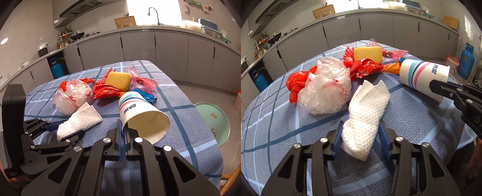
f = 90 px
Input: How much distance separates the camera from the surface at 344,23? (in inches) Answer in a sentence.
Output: From the lens, the surface at 344,23 is about 32.1 inches away.
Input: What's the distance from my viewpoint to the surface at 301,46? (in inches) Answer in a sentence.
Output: The surface at 301,46 appears at a camera distance of 36.2 inches.
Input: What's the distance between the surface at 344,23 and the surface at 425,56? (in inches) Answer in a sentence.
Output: distance from the surface at 344,23 to the surface at 425,56 is roughly 52.7 inches
